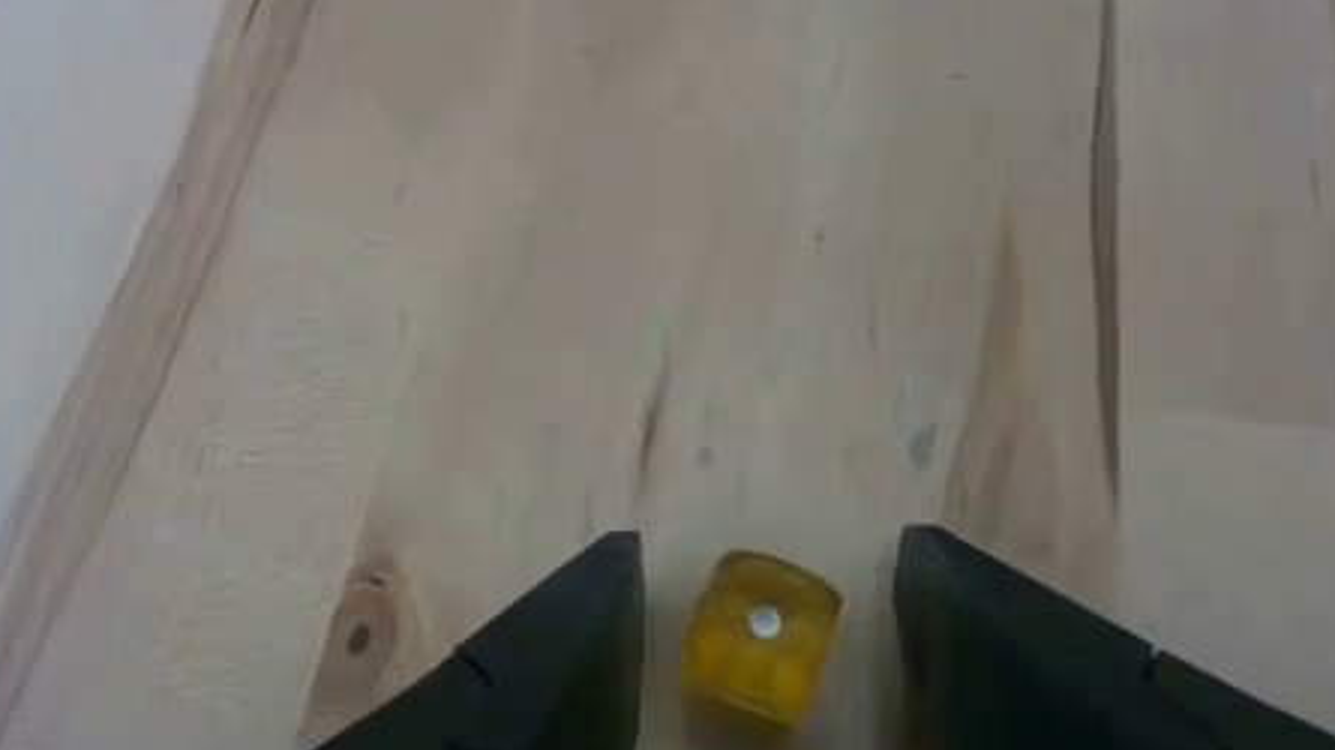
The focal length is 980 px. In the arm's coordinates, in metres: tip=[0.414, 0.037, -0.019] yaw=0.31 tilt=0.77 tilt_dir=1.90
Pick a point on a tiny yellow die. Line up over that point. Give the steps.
Tiny yellow die: pixel (763, 640)
Spot straight below the gripper: (778, 564)
Offset right in the image: about -0.003 m
Offset up in the image: about -0.010 m
Image right, in the arm's axes = (cos(yaw), sin(yaw)) = (cos(0.31), sin(0.31)) = (0.952, 0.305)
Image up, in the arm's axes = (-sin(yaw), cos(yaw)) = (-0.305, 0.952)
Move = offset right * image right + offset up * image up = -0.003 * (0.952, 0.305) + (-0.010) * (-0.305, 0.952) = (0.000, -0.010) m
Goal = tip + move = (0.414, 0.037) + (0.000, -0.010) = (0.414, 0.027) m
Length of the move = sqrt(0.000^2 + (-0.010)^2) = 0.010 m
Lined up before the move (within 0.02 m)? 0.010 < 0.02, so yes
